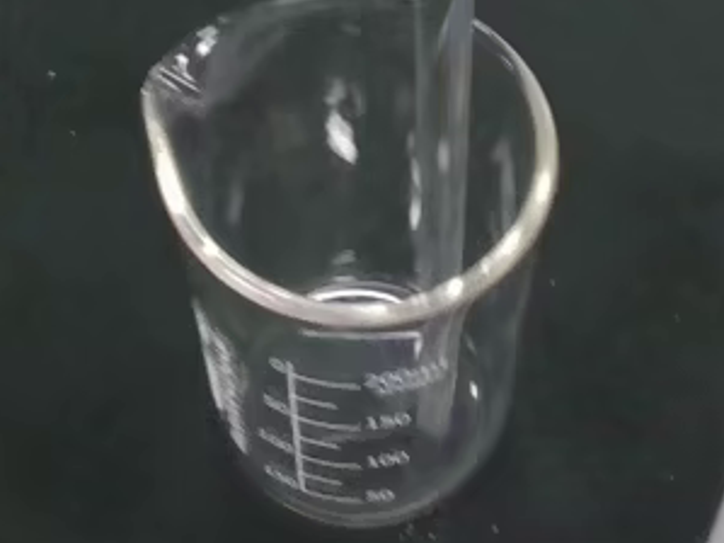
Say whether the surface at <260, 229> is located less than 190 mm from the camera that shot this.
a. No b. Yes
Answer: a. No
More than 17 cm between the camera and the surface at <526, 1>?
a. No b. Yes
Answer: b. Yes
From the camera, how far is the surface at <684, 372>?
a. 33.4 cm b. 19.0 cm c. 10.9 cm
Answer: a. 33.4 cm
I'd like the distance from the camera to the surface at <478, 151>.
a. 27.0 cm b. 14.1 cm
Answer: a. 27.0 cm
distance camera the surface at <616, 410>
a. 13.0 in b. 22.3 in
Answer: a. 13.0 in
